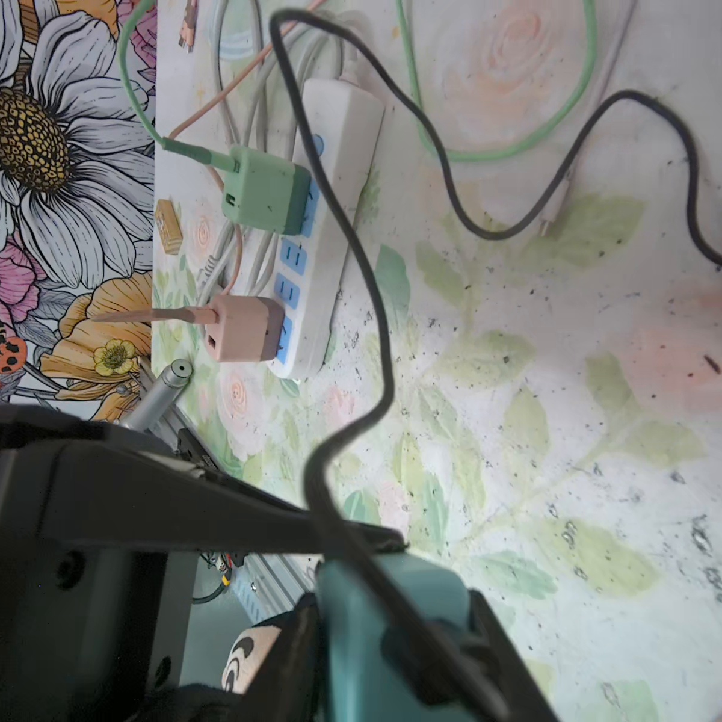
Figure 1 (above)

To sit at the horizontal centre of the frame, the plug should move right.
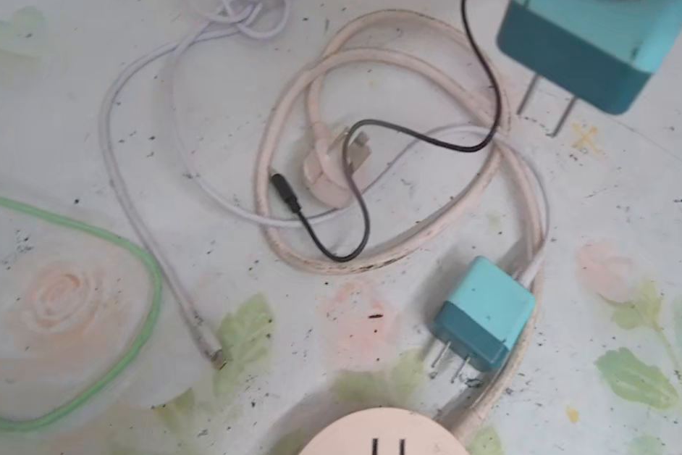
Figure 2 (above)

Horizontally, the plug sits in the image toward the right.
